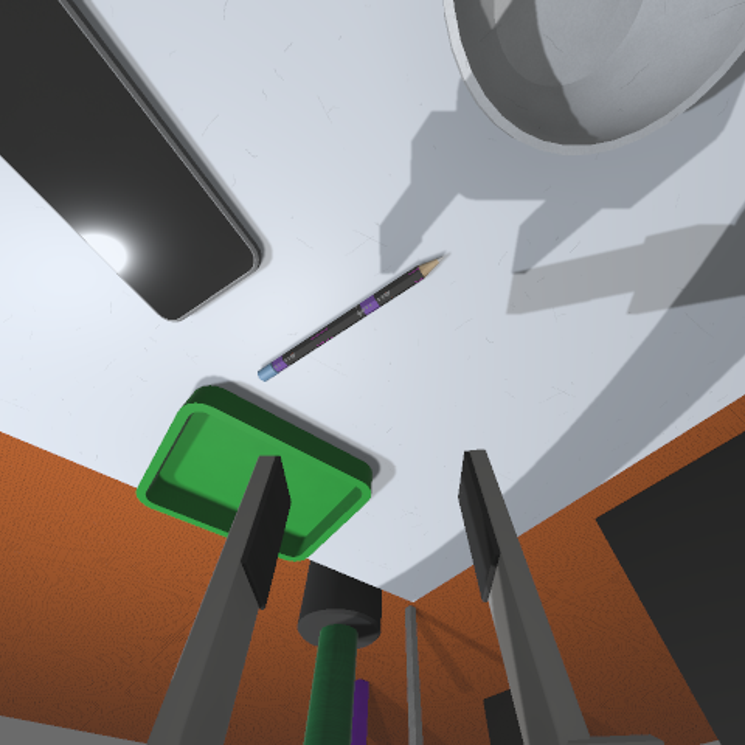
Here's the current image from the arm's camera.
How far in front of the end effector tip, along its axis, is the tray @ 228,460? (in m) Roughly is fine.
0.11
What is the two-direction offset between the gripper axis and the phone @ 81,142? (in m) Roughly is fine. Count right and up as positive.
(-0.13, 0.10)
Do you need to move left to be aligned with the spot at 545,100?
No
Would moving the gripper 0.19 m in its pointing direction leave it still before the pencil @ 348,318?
No
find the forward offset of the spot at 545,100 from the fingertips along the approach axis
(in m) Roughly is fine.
0.10
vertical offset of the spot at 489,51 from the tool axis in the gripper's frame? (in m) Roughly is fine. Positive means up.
0.13
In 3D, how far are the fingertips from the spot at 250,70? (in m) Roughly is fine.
0.18
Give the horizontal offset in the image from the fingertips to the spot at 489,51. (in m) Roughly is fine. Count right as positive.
0.05
